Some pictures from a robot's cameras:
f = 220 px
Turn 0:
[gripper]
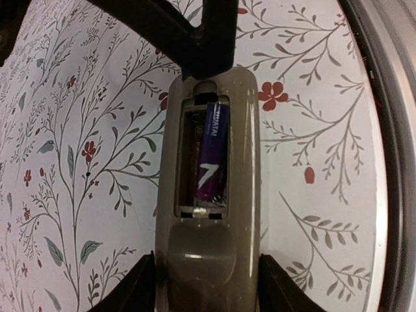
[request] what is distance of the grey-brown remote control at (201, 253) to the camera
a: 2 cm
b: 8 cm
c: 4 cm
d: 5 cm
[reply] b
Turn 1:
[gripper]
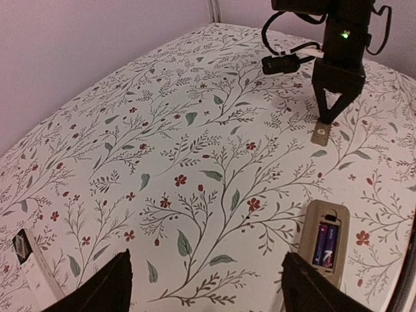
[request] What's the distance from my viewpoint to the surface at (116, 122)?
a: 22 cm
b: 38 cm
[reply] b
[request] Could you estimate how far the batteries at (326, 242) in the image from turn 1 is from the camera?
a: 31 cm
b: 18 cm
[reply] b
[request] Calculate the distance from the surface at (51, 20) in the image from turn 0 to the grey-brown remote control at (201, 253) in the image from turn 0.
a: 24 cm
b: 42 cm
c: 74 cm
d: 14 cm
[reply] b
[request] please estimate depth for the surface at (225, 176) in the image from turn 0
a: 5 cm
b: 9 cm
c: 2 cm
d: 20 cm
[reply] b
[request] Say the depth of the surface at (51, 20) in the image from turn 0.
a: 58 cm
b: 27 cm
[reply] b
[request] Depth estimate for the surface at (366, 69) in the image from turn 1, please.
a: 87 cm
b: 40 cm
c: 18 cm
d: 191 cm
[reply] b
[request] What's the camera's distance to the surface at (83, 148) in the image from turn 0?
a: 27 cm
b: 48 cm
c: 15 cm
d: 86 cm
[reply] c
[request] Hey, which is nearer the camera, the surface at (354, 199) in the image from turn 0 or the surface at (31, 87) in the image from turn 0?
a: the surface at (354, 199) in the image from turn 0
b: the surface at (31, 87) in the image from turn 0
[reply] a
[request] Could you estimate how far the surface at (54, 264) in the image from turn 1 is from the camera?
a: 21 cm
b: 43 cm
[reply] a
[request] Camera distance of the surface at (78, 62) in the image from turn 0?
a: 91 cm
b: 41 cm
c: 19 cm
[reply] c
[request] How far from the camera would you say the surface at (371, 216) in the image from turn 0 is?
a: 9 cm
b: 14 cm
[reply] a
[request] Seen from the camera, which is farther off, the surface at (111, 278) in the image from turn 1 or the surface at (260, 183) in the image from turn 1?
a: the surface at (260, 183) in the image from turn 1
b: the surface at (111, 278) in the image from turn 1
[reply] a
